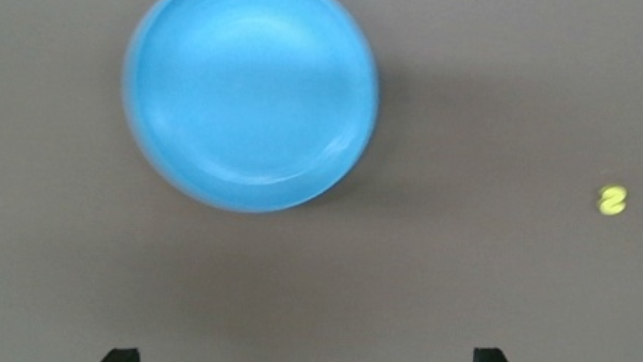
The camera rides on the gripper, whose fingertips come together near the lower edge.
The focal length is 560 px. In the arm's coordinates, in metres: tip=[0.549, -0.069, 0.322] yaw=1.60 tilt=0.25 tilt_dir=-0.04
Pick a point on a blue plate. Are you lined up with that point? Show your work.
Blue plate: at (250, 82)
Spot straight below the gripper: (337, 95)
Offset right in the picture ≈ -0.071 m
Offset up in the picture ≈ 0.012 m
Picture right, in the arm's axes = (cos(yaw), sin(yaw)) = (cos(1.60), sin(1.60)) = (-0.029, 1.000)
Picture up, in the arm's axes = (-sin(yaw), cos(yaw)) = (-1.000, -0.029)
Move = offset right · picture right + offset up · picture up = -0.071 · (-0.029, 1.000) + 0.012 · (-1.000, -0.029) = (-0.010, -0.071) m
Target = tip + move = (0.549, -0.069) + (-0.010, -0.071) = (0.539, -0.140) m
Length of the move = √((-0.010)² + (-0.071)²) = 0.072 m
Lined up (within 0.02 m)? 0.072 ≥ 0.02, so no
